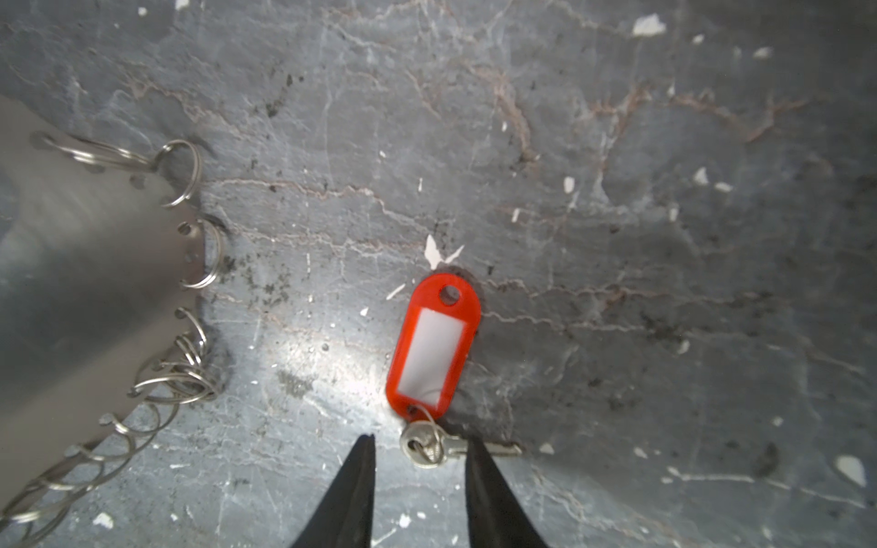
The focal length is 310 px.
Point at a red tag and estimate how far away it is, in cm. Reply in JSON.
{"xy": [443, 320], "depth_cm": 9.7}
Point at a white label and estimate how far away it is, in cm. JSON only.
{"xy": [430, 352], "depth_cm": 10.0}
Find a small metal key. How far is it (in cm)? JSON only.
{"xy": [427, 444], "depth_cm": 10.5}
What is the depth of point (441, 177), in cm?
9.2
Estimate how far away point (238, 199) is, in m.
0.107
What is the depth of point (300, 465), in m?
0.120
